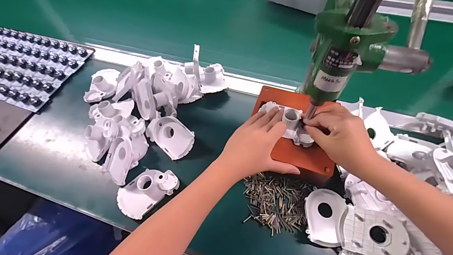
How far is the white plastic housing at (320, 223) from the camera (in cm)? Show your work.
Edges: (325, 188), (325, 246)
Physical span ≈ 9.5 cm
Span in the image = 246 - 188 = 58 px
Focal length ≈ 220 px
Depth = focal length · physical span / span in the image = 220 · 9.5 / 58 = 36.0 cm
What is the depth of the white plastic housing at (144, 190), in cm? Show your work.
Edges: (121, 211), (170, 170)
Physical span ≈ 11.5 cm
Span in the image = √((170 - 121)² + (211 - 170)²) = 64 px
Depth = focal length · physical span / span in the image = 220 · 11.5 / 64 = 39.5 cm
